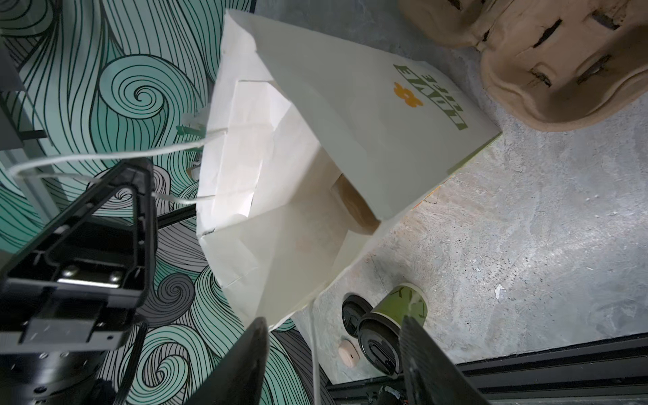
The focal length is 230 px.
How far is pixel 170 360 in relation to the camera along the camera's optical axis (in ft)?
2.019

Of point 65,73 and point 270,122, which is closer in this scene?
point 270,122

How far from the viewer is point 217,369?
68 mm

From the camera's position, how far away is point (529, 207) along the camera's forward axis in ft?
0.869

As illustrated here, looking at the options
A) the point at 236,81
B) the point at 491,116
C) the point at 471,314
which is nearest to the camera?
the point at 236,81

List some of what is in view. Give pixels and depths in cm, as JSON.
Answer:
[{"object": "low black lid", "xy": [352, 312], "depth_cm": 49.0}, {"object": "white picture bag", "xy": [315, 105], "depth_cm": 9.9}, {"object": "brown pulp carrier", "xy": [543, 52], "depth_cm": 20.3}]

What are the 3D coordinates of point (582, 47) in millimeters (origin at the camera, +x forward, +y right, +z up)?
(188, 206, 118)

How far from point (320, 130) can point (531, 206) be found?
0.958 feet

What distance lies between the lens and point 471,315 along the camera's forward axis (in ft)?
1.150

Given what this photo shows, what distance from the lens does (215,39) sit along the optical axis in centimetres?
48.7

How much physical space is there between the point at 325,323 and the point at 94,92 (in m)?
0.694

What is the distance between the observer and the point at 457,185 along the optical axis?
1.011 feet

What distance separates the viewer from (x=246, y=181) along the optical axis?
0.214m

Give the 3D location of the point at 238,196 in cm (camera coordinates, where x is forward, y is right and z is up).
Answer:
(22.2, -9.2, 0.3)

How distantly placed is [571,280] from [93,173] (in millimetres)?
886

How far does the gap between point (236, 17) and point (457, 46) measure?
20.6 centimetres

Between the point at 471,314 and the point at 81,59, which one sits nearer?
the point at 471,314

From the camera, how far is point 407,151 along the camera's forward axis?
0.116 metres
